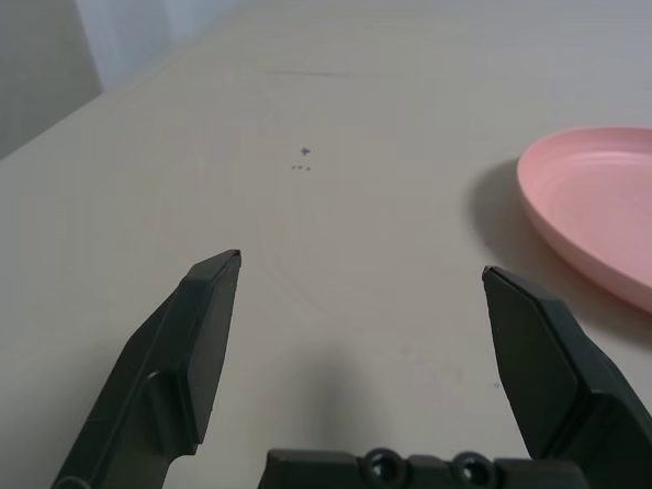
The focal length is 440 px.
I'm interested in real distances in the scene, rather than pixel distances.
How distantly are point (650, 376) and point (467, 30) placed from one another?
505 millimetres

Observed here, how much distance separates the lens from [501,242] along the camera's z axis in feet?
0.785

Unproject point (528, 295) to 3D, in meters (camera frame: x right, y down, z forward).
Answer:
(0.047, 0.012, 0.101)

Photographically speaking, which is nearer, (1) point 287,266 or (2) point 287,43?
(1) point 287,266

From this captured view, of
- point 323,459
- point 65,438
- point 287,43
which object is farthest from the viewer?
point 287,43

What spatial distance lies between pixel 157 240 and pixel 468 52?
1.336 ft

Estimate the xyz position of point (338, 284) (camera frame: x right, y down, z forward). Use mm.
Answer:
(6, 21, 223)

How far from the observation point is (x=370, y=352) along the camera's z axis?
0.621 feet

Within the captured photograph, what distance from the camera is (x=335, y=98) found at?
1.352ft

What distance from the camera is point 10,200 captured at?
306 millimetres

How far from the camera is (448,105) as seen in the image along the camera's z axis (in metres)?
0.383

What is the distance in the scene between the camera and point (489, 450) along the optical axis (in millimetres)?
153

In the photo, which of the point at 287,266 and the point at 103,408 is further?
the point at 287,266

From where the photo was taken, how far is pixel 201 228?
267 millimetres

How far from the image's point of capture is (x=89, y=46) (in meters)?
0.520

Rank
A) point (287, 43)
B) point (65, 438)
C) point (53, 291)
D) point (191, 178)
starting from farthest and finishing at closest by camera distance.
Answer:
1. point (287, 43)
2. point (191, 178)
3. point (53, 291)
4. point (65, 438)

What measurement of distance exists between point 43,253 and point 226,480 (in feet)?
0.627

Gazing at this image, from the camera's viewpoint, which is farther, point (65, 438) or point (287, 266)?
point (287, 266)

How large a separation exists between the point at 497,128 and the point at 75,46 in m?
0.480

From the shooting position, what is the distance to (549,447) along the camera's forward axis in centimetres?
8.6

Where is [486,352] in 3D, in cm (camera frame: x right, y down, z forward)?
(6.9, 4.7, 18.5)

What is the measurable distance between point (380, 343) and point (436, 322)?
29 mm

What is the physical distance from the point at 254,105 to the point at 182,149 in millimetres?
94
